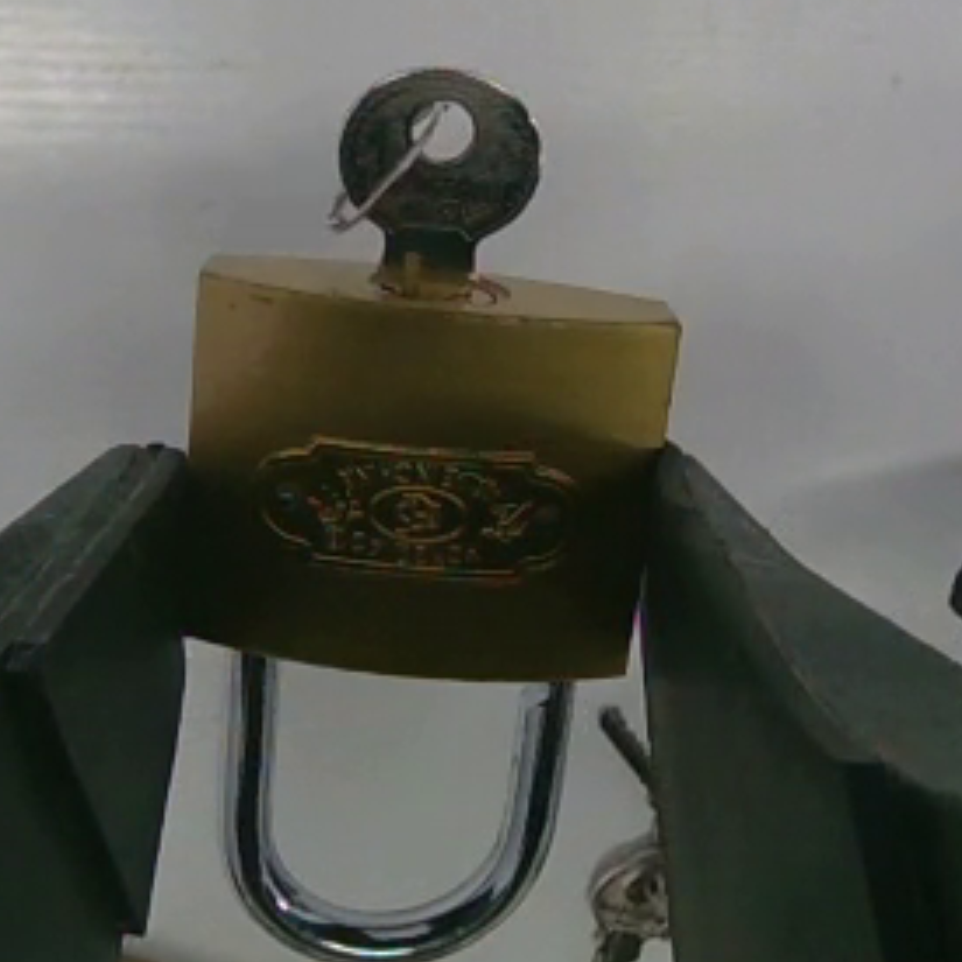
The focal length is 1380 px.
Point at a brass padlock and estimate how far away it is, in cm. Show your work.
Location: (425, 439)
Edge pixels: (411, 672), (457, 72)
Span in the image = √((457 - 411)² + (672 - 72)²) = 602 px
Physical span ≈ 5.9 cm
Distance from the camera = focal length × physical span / span in the image = 1380 × 5.9 / 602 = 13.5 cm
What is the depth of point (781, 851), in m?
0.07
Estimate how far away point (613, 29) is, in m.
0.27
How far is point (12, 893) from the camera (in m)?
0.08
